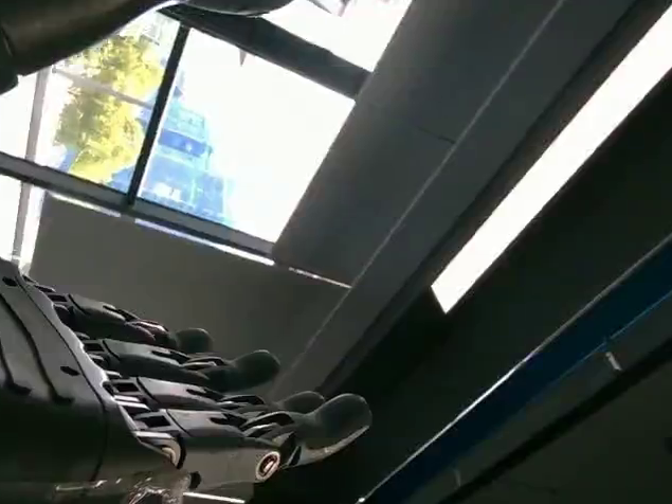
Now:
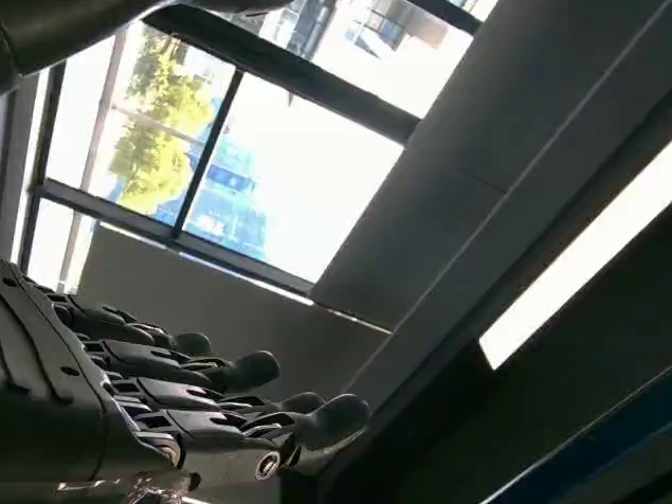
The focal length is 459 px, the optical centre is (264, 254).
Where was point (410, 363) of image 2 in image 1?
[369, 316]
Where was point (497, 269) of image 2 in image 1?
[448, 220]
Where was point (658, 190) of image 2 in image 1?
[589, 134]
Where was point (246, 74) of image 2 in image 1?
[192, 31]
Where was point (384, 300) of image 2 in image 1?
[342, 256]
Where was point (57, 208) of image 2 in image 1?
[3, 180]
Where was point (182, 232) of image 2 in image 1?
[137, 199]
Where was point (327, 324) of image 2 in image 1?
[288, 283]
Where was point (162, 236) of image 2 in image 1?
[115, 204]
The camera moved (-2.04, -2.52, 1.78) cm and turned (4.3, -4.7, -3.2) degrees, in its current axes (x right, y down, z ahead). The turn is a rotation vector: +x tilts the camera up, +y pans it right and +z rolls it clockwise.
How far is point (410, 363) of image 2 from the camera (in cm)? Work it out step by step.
In image 1: (369, 316)
Lens distortion: small
Corrected for the turn = (369, 316) rotated by (-4.3, 4.7, 3.2) degrees = (406, 360)
Shift in x = 406 - 410 = -4 px, too small to triangulate
Depth: about 333.3 cm
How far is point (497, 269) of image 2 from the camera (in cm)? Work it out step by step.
In image 1: (448, 220)
Lens distortion: small
Corrected for the turn = (448, 220) rotated by (-4.3, 4.7, 3.2) degrees = (494, 266)
Shift in x = 494 - 497 = -3 px, too small to triangulate
Depth: about 287.6 cm
